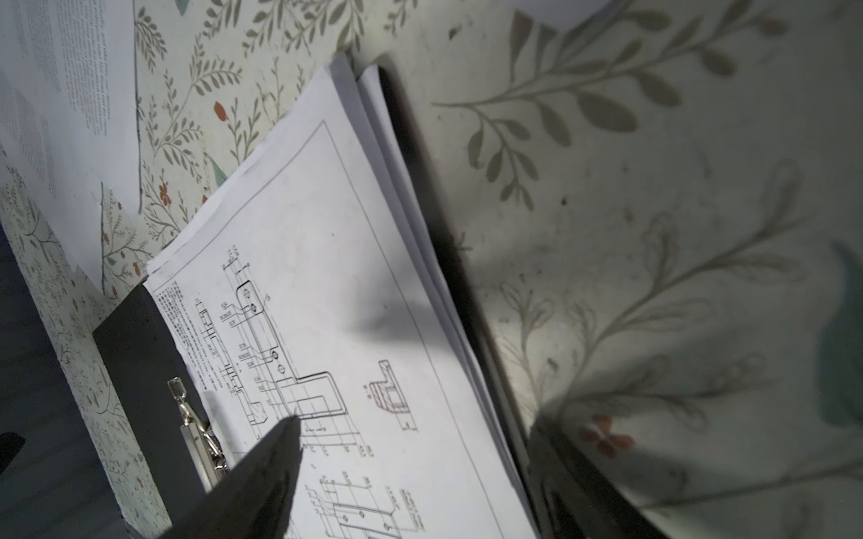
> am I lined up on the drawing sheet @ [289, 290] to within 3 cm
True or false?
false
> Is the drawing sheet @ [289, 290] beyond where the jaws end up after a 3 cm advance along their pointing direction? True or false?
true
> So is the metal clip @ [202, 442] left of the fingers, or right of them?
left
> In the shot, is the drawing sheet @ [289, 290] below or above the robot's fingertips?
above
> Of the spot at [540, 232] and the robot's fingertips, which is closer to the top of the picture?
the spot at [540, 232]
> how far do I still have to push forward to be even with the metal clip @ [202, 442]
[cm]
7.3
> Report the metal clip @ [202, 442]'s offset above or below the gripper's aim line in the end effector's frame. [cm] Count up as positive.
-10.9
